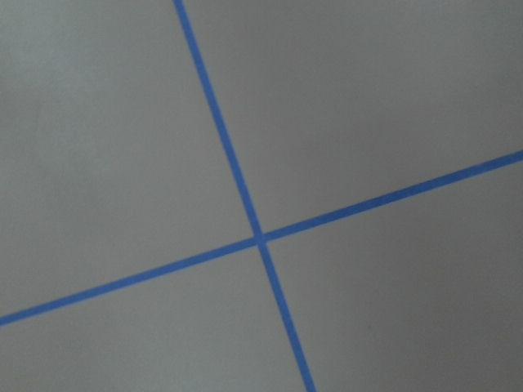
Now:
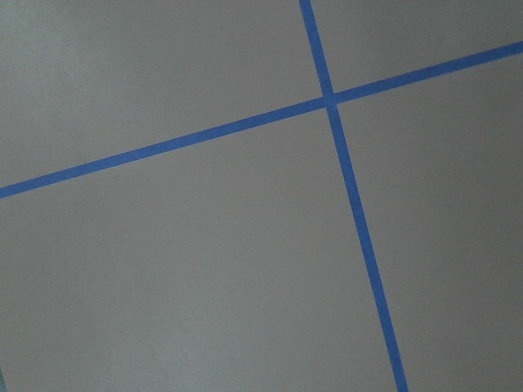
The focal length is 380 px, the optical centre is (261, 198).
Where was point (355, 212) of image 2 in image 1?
[289, 333]
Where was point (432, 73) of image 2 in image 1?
[344, 213]
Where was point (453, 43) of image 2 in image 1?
[360, 187]
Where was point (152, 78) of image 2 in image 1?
[111, 225]
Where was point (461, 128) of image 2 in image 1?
[373, 258]
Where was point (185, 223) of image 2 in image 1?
[145, 347]
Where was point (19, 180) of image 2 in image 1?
[4, 314]
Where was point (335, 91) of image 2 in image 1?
[264, 231]
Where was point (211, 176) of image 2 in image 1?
[165, 306]
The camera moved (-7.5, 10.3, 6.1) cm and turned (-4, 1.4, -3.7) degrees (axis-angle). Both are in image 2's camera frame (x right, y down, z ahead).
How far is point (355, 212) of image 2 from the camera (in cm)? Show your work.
In image 1: (289, 333)
Lens distortion: small
Corrected for the turn = (289, 333) rotated by (4, -1.4, 3.7) degrees = (271, 305)
Parallax in y = 305 - 212 = 93 px
Pixels from centre = 305 - 198 = 107 px
Depth = (focal length * move down - pixels from centre * move ahead) / parallax = (380 * 10.3 - 107 * 6.1) / 93 = (3914 - 652.7) / 93 = 3261.3 / 93 = 35.1 cm
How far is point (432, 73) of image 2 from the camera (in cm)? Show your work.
In image 1: (344, 213)
Lens distortion: small
Corrected for the turn = (344, 213) rotated by (4, -1.4, 3.7) degrees = (334, 191)
Parallax in y = 191 - 73 = 118 px
Pixels from centre = 191 - 198 = -7 px
Depth = (focal length * move down - pixels from centre * move ahead) / parallax = (380 * 10.3 - (-7) * 6.1) / 118 = (3914 - (-42.7)) / 118 = 3956.7 / 118 = 33.5 cm
